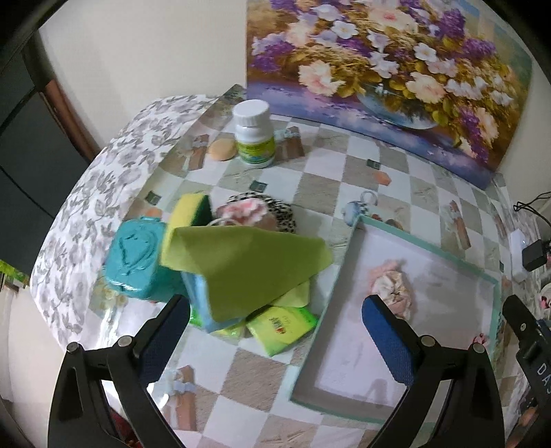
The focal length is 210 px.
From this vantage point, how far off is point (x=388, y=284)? I'd estimate 0.213 m.
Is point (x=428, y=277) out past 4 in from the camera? yep
